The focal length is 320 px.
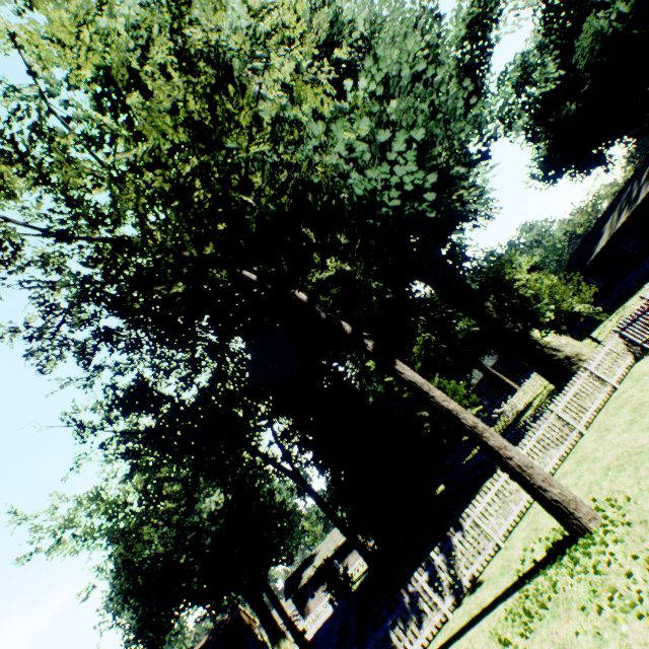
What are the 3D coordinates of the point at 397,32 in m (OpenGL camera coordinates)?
(4.77, 19.16, -21.33)

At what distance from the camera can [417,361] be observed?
5112cm

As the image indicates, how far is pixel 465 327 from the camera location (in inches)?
1978

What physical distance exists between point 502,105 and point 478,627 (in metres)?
37.0

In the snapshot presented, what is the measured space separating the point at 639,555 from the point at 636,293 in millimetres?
31376

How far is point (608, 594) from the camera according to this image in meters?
4.84

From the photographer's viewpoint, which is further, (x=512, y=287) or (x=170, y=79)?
(x=170, y=79)

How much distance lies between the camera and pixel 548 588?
20.8 feet

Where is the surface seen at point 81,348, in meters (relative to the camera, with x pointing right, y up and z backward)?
(-10.34, -1.01, -13.82)

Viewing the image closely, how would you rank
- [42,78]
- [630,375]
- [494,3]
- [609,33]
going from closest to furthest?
[630,375] < [42,78] < [494,3] < [609,33]

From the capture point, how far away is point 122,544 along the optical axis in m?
25.6

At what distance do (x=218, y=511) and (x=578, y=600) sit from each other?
43.8 meters

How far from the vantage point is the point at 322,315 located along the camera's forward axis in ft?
32.5

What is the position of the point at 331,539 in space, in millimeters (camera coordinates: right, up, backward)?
(1066, -34843, -52469)

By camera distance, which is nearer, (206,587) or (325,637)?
(325,637)

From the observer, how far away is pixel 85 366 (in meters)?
12.6

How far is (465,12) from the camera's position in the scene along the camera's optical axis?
25.6 metres

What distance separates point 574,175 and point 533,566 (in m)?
52.4

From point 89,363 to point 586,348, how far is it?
83.3 ft

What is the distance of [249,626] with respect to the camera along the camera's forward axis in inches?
2297

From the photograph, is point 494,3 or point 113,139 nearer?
point 113,139

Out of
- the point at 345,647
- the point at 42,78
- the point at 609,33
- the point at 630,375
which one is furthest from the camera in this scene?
the point at 609,33

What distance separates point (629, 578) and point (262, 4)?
15503 millimetres
